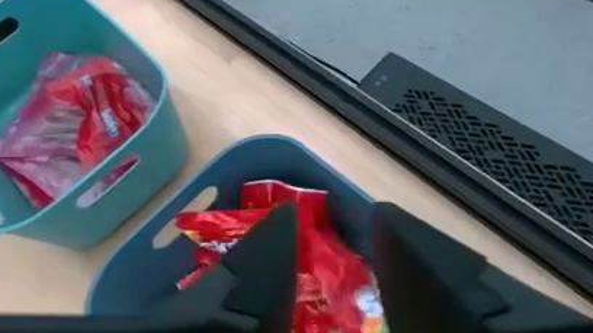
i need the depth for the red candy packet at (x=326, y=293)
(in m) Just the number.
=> 0.227
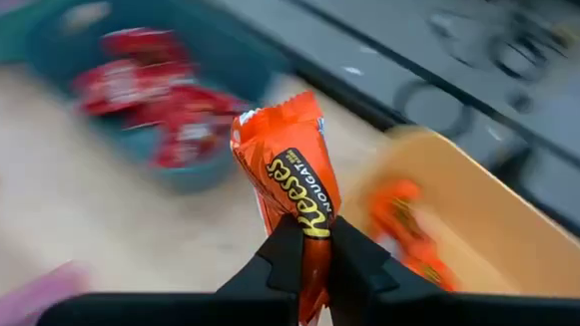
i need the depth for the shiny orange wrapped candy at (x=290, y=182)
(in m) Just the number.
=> 0.103
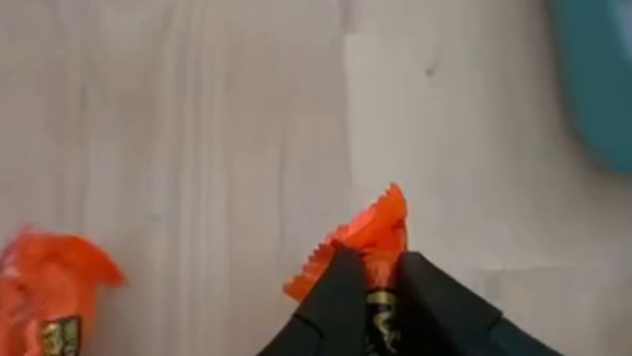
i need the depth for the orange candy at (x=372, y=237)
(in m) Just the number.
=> 0.107
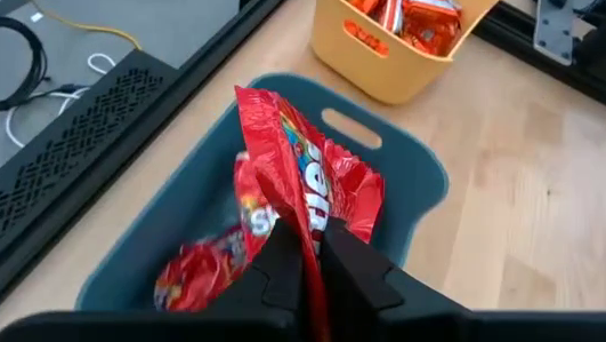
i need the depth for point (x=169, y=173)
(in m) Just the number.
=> 0.271
